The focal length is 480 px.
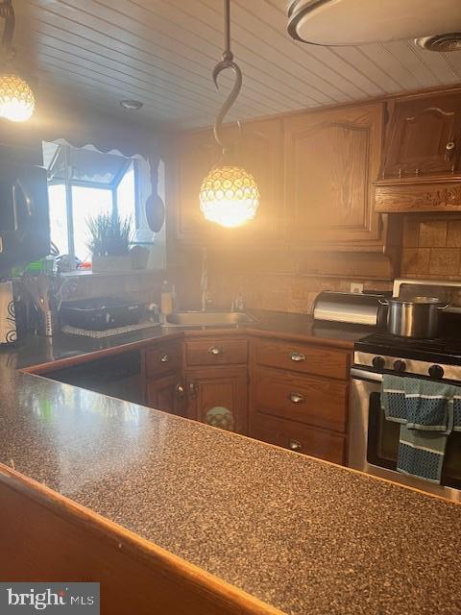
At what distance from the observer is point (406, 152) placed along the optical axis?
7.83 ft

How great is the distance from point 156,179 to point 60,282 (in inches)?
40.6

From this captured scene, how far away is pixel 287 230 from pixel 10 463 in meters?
2.18

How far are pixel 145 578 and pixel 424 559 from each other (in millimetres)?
444

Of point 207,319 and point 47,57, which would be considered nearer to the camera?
point 47,57

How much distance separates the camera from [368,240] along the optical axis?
2.60m

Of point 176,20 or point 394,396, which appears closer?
point 176,20

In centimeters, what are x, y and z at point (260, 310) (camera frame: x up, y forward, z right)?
(-2, 331, 21)

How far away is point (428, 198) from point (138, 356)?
1589mm

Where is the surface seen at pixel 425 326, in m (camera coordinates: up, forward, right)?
(-0.09, 2.28, 0.93)

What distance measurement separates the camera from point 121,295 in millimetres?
3115

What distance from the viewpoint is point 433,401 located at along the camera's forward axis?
2.01 m

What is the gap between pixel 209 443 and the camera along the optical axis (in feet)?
3.64

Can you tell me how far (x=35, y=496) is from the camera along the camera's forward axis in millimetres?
911

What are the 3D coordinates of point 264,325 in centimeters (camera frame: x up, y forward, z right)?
(-10, 277, 20)

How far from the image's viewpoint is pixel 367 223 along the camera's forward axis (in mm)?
2596

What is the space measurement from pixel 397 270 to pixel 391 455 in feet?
3.50

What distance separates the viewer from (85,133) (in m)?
2.65

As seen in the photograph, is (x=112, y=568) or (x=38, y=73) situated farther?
(x=38, y=73)

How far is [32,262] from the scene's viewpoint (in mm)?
2375

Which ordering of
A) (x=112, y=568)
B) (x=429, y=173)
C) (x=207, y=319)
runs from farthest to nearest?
(x=207, y=319), (x=429, y=173), (x=112, y=568)

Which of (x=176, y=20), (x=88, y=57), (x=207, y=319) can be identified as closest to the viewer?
(x=176, y=20)

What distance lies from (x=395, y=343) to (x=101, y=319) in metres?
1.46
